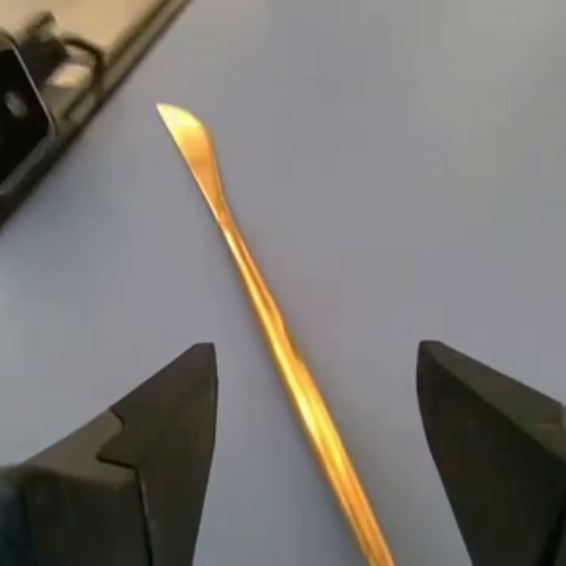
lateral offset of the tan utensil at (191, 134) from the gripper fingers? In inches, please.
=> Left by 2 in.
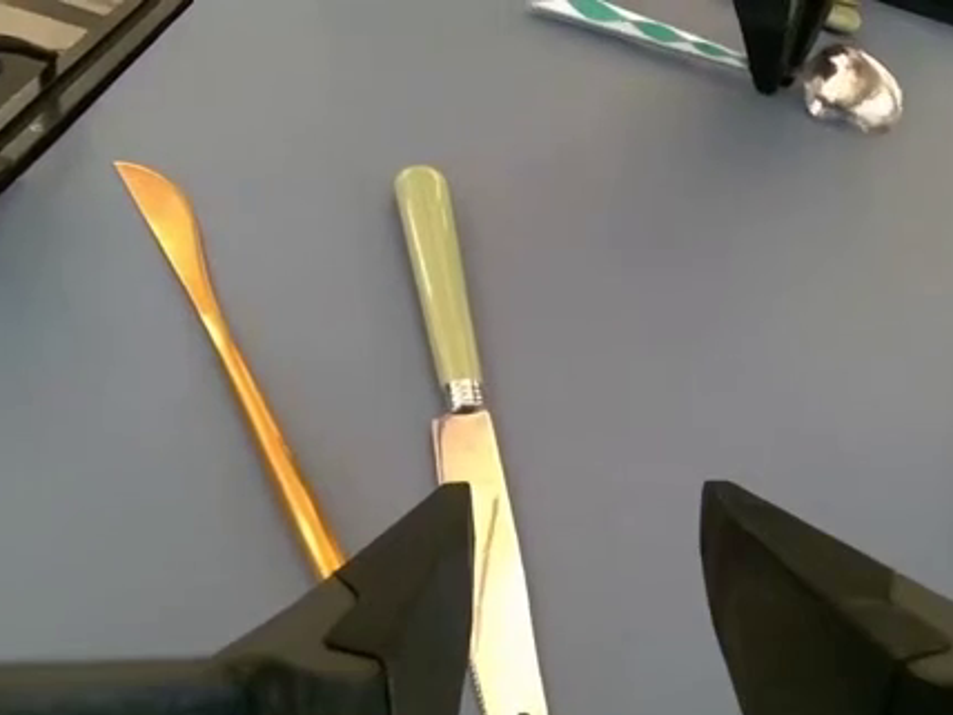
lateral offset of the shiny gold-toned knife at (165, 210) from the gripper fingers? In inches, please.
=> Left by 5 in.
